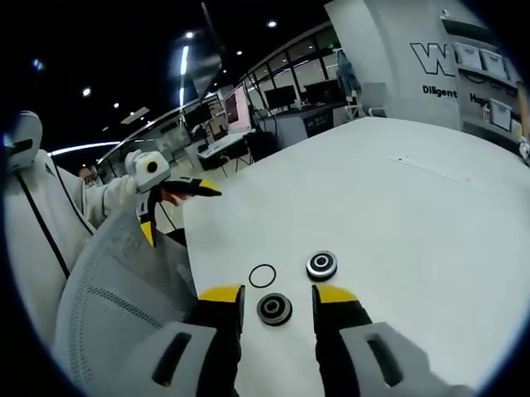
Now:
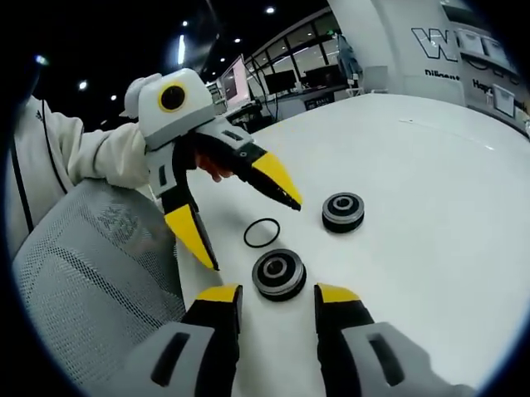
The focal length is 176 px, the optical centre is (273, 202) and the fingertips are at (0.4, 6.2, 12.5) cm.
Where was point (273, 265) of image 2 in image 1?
[271, 304]
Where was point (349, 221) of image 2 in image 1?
[326, 274]
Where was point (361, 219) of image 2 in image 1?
[335, 271]
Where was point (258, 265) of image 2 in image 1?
[260, 304]
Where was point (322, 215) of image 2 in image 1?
[306, 269]
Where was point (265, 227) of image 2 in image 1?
[264, 272]
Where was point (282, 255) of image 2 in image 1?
[276, 298]
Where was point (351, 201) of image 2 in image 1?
[327, 259]
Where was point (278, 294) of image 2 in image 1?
[274, 322]
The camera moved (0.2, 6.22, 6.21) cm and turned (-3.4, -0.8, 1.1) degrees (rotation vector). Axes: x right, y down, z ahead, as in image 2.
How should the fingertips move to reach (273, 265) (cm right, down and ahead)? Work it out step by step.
In image 1: (271, 304)
Lens distortion: too large to triangulate
Estimated depth ≈ 13.1 cm
Right of the camera ≈ 0.0 cm
Down from the camera ≈ 4.9 cm
From the fingertips = (right, down, depth) - fingertips = (0.0, 4.9, 13.1) - (0.4, 6.2, 12.5) = (-0.4, -1.3, 0.6) cm
Would closing now pinch that exact spot? maybe
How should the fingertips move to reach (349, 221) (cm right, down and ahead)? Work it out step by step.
In image 1: (326, 274)
Lens distortion: too large to triangulate
Estimated depth ≈ 14.6 cm
Right of the camera ≈ 6.8 cm
Down from the camera ≈ 1.6 cm
From the fingertips = (right, down, depth) - fingertips = (6.8, 1.6, 14.6) - (0.4, 6.2, 12.5) = (6.4, -4.6, 2.1) cm
Would closing now pinch that exact spot? no
